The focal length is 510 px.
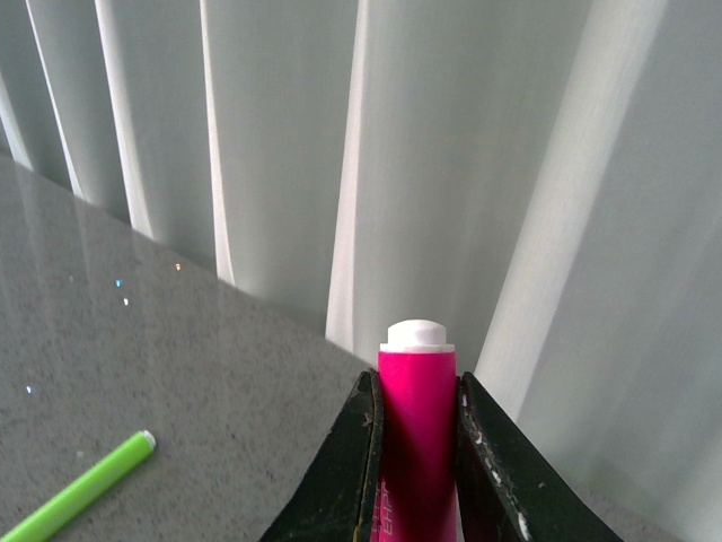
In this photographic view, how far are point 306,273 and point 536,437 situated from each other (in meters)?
0.272

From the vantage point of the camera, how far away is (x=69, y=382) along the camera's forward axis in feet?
1.343

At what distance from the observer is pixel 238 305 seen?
1.728 feet

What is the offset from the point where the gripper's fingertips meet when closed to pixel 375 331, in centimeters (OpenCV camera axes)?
(0.5, 4.1, 35.7)

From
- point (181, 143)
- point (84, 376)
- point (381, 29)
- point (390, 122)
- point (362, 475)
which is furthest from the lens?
point (181, 143)

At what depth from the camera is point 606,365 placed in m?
0.346

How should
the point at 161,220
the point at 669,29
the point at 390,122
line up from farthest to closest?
the point at 161,220
the point at 390,122
the point at 669,29

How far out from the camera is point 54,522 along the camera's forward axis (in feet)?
0.964

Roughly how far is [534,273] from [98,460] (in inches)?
12.77

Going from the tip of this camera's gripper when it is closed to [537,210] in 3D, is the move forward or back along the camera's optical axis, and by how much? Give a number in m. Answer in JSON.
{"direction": "forward", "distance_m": 0.218}

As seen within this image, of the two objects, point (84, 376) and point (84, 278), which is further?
point (84, 278)

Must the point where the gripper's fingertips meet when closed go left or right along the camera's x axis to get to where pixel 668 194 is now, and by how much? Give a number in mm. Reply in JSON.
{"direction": "right", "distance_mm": 160}

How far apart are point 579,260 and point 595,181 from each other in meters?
0.057

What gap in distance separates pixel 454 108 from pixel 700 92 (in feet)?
0.486

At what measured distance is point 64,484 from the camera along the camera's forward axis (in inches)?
12.74

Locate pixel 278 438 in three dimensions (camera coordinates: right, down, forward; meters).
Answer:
(-0.060, 0.144, 0.368)

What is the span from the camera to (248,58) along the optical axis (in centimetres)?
42.2

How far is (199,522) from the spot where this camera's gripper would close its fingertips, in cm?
27.7

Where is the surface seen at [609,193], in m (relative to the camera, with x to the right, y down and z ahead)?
(0.137, -0.051, 0.280)

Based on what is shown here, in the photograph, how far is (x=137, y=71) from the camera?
516mm

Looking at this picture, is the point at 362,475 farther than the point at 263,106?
No

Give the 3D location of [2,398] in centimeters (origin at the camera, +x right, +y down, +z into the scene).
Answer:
(-27.6, 11.6, 39.0)

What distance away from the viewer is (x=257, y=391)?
0.412 meters

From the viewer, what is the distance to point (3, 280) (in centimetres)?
54.0

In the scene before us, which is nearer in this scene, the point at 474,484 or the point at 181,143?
the point at 474,484

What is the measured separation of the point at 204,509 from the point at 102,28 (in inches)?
20.68

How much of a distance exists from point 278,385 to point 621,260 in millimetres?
279
